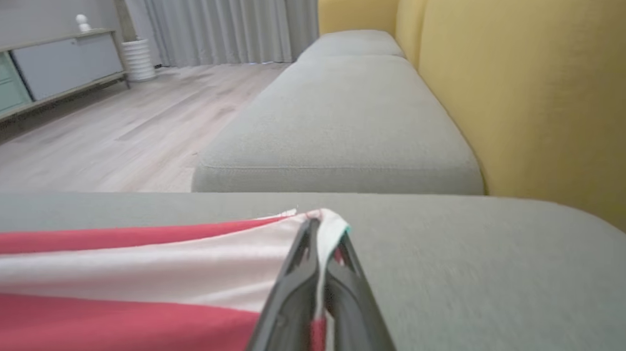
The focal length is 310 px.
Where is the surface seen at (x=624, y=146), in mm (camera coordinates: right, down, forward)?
(437, -42, 415)

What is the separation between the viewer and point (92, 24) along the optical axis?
2843 mm

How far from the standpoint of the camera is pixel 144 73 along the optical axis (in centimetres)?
308.4

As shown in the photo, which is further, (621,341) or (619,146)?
(619,146)

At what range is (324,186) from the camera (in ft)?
1.846

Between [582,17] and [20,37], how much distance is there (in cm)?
316.8

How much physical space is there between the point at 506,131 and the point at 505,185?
0.090 meters

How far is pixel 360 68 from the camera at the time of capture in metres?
1.160

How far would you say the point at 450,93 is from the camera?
0.841 meters

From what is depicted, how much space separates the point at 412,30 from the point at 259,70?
200.8cm

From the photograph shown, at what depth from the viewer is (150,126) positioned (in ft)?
6.209

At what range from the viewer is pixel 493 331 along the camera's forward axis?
213 mm

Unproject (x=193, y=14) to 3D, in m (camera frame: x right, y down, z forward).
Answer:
(-1.288, -1.747, 3.485)

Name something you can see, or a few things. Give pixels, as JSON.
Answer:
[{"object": "shorts", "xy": [104, 302]}]

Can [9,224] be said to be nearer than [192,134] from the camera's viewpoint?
Yes

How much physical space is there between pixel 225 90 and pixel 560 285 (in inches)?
103.31

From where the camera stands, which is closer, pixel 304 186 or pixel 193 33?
pixel 304 186

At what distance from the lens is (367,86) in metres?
0.927
